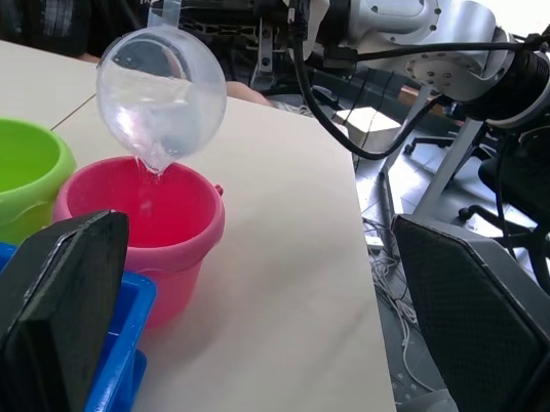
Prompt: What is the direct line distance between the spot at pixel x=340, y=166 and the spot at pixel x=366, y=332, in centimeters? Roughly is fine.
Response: About 28 cm

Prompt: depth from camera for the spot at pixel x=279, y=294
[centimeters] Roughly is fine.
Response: About 35 cm

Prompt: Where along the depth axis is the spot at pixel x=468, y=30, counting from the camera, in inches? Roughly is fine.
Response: About 11 in

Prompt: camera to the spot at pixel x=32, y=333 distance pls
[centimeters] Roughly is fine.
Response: About 5 cm

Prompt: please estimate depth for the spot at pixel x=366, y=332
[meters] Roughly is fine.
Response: About 0.34 m

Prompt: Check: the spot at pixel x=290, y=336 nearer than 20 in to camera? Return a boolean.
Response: True

